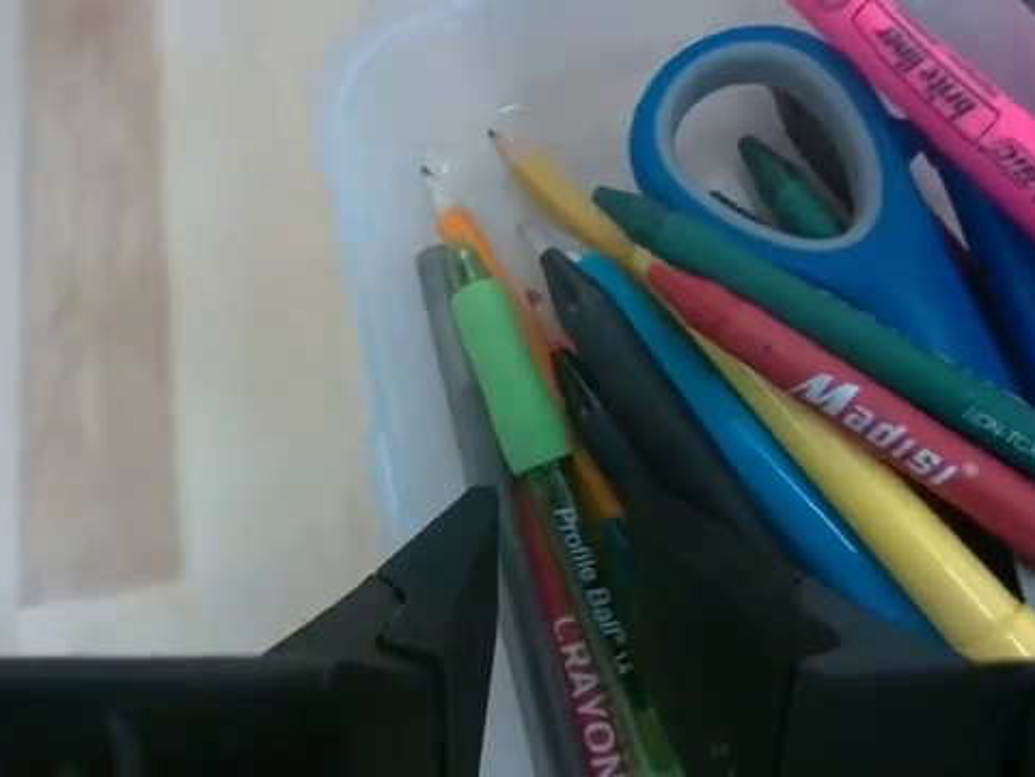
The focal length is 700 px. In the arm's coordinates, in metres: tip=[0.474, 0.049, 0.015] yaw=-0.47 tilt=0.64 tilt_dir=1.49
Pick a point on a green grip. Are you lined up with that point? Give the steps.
Green grip: pixel (527, 417)
Spot straight below the gripper: (572, 517)
Offset right in the image ~ -0.006 m
Offset up in the image ~ 0.017 m
Image right, in the arm's axes = (cos(yaw), sin(yaw)) = (cos(-0.47), sin(-0.47)) = (0.892, -0.453)
Image up, in the arm's axes = (-sin(yaw), cos(yaw)) = (0.453, 0.892)
Move = offset right * image right + offset up * image up = -0.006 * (0.892, -0.453) + 0.017 * (0.453, 0.892) = (0.002, 0.018) m
Goal = tip + move = (0.474, 0.049) + (0.002, 0.018) = (0.476, 0.067) m
Length of the move = sqrt(0.002**2 + 0.018**2) = 0.018 m
Lined up (within 0.02 m)? 0.018 < 0.02, so yes
